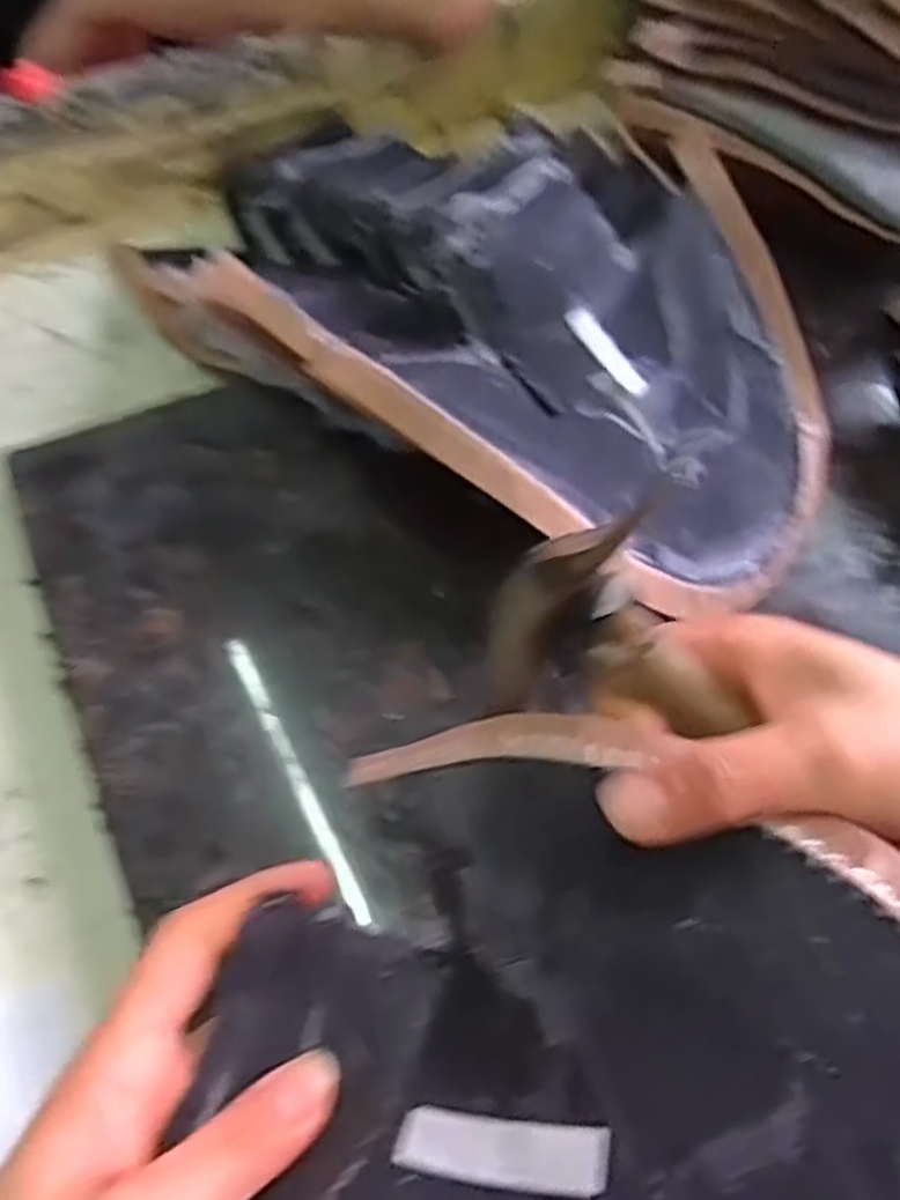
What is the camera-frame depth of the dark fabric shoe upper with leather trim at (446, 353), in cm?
41.2
